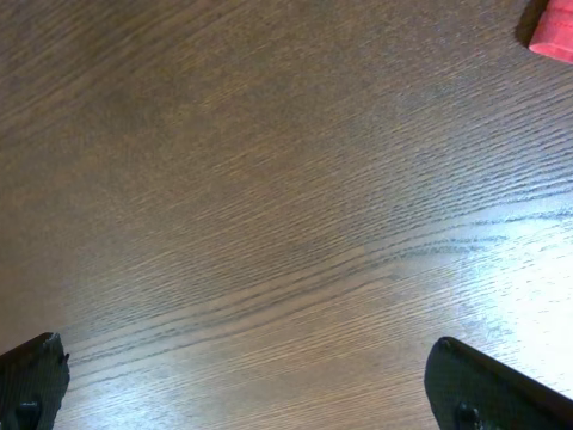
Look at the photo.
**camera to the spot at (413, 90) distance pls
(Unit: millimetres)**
202 mm

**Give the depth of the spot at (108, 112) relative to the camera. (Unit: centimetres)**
21.0 cm

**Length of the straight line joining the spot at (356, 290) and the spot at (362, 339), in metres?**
0.035 m

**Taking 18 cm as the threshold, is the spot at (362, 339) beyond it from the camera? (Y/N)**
Y

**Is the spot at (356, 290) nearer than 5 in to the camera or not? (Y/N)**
N

